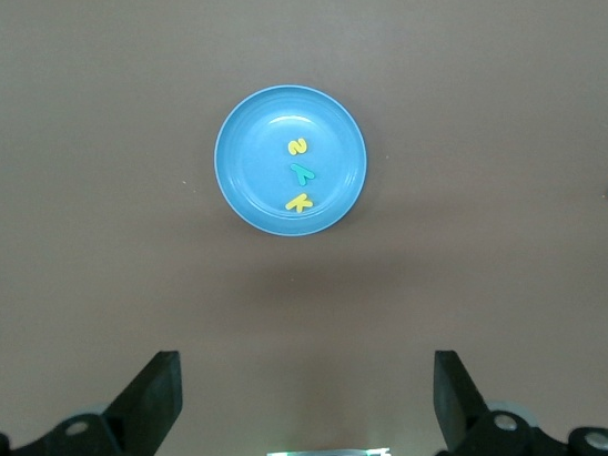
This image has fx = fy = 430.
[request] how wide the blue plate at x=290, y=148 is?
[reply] approximately 0.197 metres
